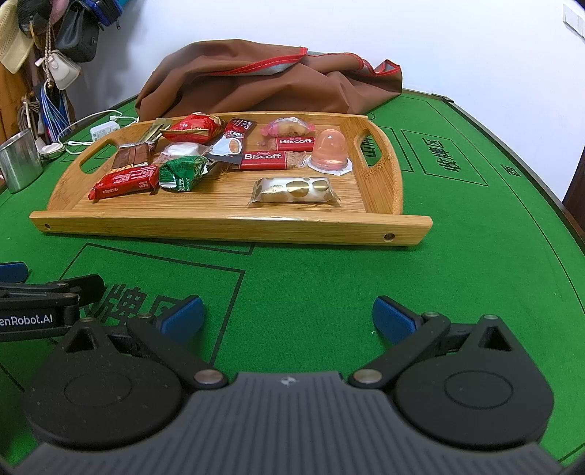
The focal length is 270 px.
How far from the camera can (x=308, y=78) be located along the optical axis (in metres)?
0.341

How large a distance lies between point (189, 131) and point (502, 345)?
32.1 cm

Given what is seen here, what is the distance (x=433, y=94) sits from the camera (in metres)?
0.664

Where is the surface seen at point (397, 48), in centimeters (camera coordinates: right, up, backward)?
(32.4, 54.4, -62.0)

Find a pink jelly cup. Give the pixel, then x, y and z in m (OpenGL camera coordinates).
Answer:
(329, 152), at (0.041, 0.079, -0.256)

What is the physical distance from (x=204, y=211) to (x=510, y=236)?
0.930ft

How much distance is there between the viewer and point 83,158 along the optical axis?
0.848 feet

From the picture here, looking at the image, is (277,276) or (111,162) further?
(111,162)

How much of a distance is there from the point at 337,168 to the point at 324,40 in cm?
63.7

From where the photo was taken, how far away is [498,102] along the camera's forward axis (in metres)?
0.626

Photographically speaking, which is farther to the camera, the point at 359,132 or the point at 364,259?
the point at 359,132

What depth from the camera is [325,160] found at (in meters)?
0.261

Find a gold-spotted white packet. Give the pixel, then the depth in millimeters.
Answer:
(293, 188), 212 millimeters

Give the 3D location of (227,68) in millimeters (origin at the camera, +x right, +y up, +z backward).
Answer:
(-86, 234, -330)

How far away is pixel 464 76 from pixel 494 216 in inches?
27.29

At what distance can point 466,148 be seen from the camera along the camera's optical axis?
0.369 m

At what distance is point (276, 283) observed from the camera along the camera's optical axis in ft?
0.569

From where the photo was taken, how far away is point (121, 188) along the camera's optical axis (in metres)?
0.229
